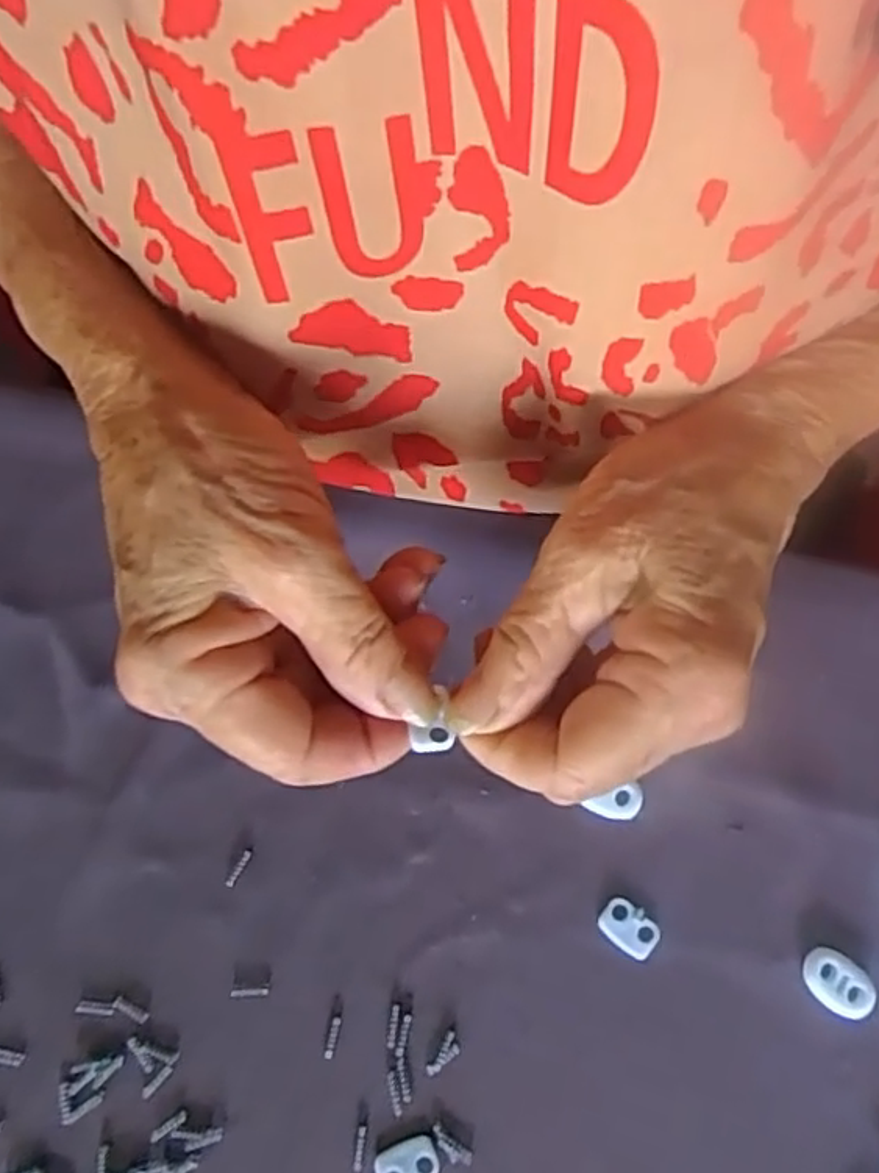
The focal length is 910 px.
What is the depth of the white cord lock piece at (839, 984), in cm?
28.0
